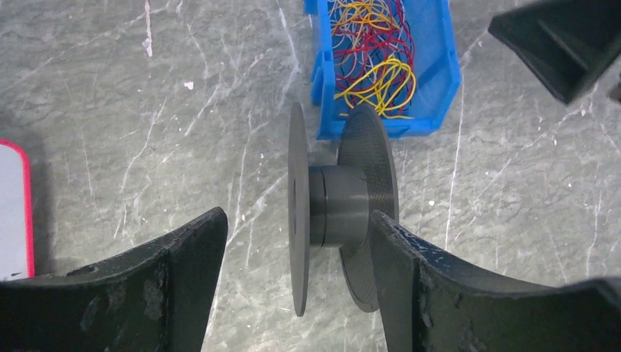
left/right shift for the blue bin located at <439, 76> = 155 millimeters to the right
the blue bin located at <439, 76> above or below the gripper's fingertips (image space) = above
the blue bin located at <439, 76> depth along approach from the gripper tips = 245 millimeters
